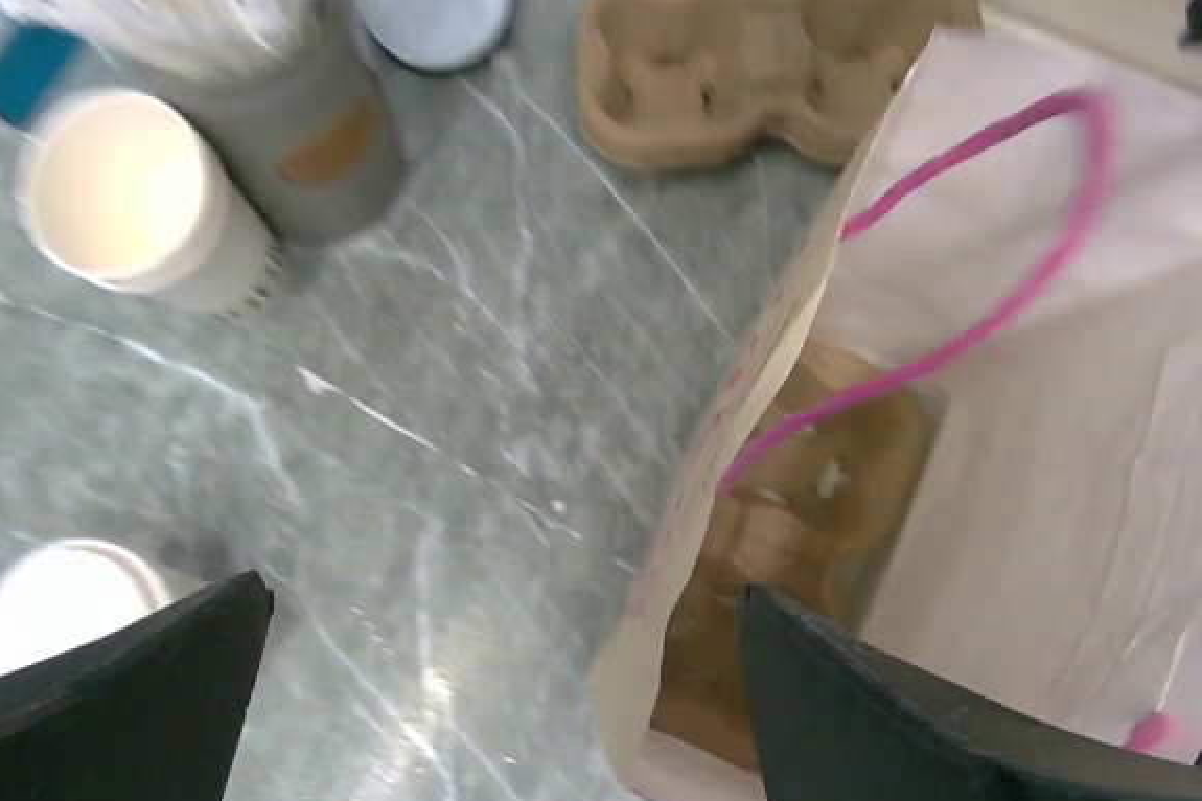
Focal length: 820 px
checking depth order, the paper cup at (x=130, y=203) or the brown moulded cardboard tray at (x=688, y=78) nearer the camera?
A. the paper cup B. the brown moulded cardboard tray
A.
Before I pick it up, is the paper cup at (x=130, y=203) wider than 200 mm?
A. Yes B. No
B.
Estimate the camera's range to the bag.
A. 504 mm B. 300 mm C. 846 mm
B.
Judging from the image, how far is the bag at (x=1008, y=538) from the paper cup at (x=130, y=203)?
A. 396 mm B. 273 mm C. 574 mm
A.
